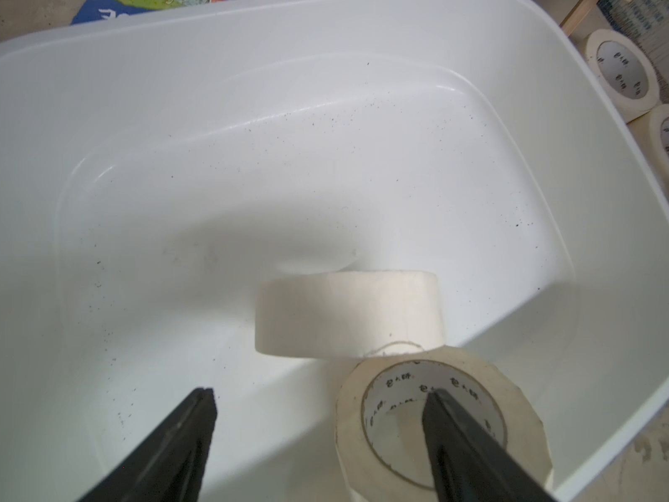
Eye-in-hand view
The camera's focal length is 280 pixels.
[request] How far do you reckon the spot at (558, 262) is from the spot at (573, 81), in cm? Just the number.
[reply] 16.0
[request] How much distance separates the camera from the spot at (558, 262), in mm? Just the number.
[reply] 299
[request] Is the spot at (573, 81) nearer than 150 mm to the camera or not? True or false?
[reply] false
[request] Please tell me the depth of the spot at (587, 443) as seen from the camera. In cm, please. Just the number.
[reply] 17.9
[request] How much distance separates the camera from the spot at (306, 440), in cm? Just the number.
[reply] 20.8
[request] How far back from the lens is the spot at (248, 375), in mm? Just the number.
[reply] 207
